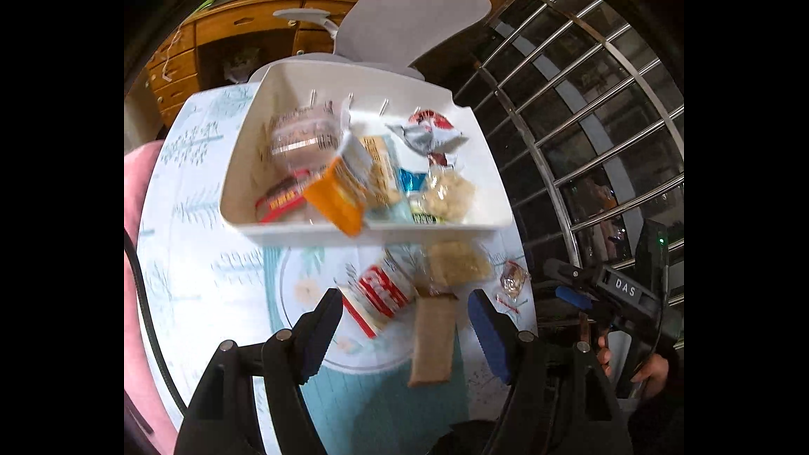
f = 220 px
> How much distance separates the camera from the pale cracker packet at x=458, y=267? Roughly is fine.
about 273 mm
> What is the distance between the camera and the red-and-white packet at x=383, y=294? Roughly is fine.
about 240 mm
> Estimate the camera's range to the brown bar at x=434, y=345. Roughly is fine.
about 246 mm
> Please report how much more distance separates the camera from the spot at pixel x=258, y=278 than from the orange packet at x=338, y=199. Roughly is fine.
about 55 mm
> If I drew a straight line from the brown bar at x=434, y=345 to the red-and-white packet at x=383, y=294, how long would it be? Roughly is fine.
about 95 mm
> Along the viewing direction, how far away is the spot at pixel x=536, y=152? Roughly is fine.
about 461 mm
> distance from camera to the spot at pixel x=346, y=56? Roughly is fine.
about 631 mm
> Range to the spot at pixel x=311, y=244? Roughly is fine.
about 222 mm
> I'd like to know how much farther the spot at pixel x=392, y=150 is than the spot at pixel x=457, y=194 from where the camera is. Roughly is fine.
about 43 mm
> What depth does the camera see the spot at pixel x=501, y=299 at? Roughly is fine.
about 331 mm
